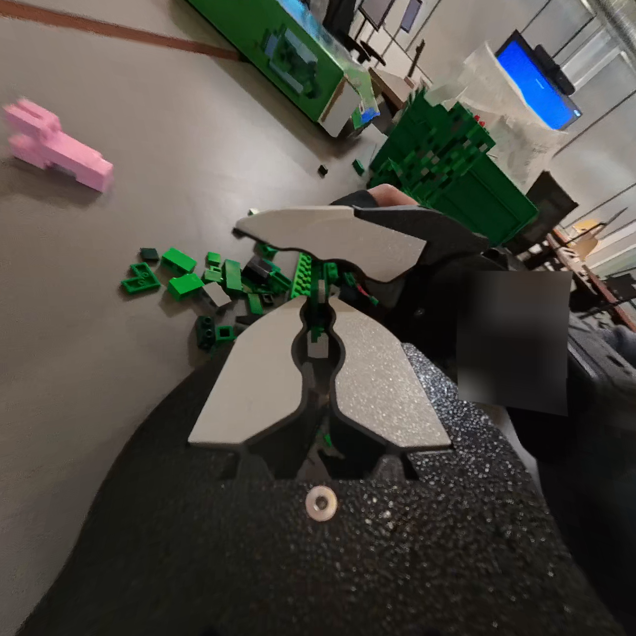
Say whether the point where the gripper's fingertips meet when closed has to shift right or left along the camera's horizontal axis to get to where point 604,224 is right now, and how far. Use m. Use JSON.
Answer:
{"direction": "right", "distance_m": 2.446}

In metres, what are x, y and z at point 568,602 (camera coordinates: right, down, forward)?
(0.039, 0.044, 0.042)

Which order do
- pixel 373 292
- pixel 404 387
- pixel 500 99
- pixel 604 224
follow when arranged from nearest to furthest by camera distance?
pixel 404 387 → pixel 373 292 → pixel 500 99 → pixel 604 224

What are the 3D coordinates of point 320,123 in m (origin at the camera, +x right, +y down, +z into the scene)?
(0.004, -0.306, 0.418)

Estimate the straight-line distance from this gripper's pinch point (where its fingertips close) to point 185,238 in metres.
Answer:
0.103

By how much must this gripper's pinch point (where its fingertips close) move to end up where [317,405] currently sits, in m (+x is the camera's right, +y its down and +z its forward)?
(-0.001, 0.063, 0.022)

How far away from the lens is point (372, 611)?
3.8 cm

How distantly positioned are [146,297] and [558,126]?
6787 mm

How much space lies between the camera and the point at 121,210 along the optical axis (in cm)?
16.0

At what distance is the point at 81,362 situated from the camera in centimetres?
11.3

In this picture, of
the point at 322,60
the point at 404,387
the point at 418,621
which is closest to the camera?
the point at 418,621

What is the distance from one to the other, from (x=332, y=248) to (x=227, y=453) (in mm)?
97

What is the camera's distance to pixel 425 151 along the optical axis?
33.6 centimetres

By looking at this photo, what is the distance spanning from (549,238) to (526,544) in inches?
166.27

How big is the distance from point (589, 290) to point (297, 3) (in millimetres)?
3105

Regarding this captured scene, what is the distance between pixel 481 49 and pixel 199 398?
669 mm

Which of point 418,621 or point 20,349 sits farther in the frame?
point 20,349

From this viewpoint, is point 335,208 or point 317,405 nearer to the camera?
point 335,208

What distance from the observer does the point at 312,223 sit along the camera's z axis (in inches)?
4.83

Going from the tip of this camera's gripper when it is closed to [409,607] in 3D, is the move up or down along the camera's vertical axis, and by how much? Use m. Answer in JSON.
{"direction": "down", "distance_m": 0.051}

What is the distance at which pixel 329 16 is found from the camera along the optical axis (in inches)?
57.97

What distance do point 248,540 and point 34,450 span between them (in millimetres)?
101

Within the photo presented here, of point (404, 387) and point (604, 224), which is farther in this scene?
point (604, 224)

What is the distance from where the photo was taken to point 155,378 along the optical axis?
126mm

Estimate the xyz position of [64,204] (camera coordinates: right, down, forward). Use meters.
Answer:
(-0.135, -0.060, 0.142)

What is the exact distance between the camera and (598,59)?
4.492 m

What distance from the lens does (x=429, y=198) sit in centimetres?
38.2
